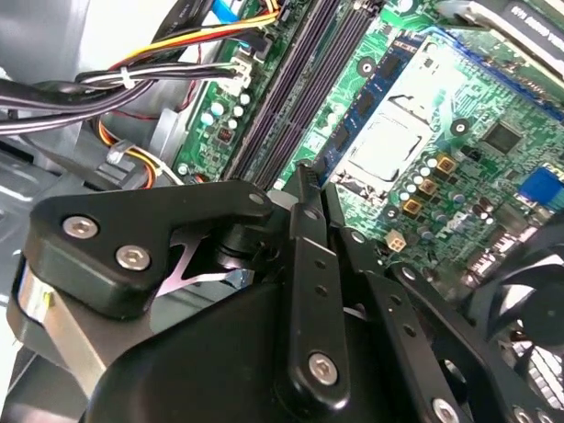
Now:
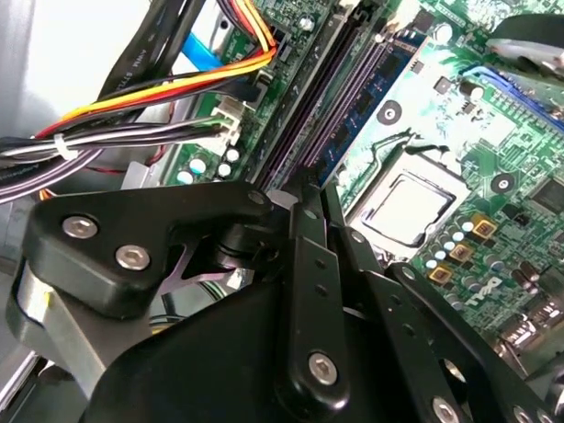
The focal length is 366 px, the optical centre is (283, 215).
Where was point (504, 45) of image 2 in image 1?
[443, 5]
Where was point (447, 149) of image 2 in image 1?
[413, 97]
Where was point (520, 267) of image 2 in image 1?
[479, 202]
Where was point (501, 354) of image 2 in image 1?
[467, 282]
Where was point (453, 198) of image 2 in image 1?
[420, 138]
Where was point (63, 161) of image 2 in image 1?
[125, 89]
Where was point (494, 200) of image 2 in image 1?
[454, 142]
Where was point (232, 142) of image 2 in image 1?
[245, 87]
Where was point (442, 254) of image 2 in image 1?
[412, 187]
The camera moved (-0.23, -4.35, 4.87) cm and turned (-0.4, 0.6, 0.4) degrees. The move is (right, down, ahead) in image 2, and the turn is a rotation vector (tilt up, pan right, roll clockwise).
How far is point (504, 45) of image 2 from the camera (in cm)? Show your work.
In image 1: (443, 5)
Lens distortion: small
Without the rotation = (443, 5) rotated by (0.4, -0.6, -0.4) degrees = (438, 1)
Parallax in x = 438 - 504 = -66 px
Pixels from centre = 438 - 283 = 155 px
Depth = (focal length * move right - pixels from centre * move ahead) / parallax = (366 * (-0.23) - 155 * 4.87) / (-66) = (-84.18 - 754.85) / (-66) = -839.03 / (-66) = 12.7 cm
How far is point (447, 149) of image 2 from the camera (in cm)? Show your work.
In image 1: (413, 97)
Lens distortion: small
Without the rotation = (413, 97) rotated by (0.4, -0.6, -0.4) degrees = (408, 94)
Parallax in y = 94 - 149 = -55 px
Pixels from centre = 94 - 215 = -121 px
Depth = (focal length * move down - pixels from centre * move ahead) / parallax = (366 * (-4.35) - (-121) * 4.87) / (-55) = (-1592.1 - (-589.27)) / (-55) = -1002.83 / (-55) = 18.2 cm
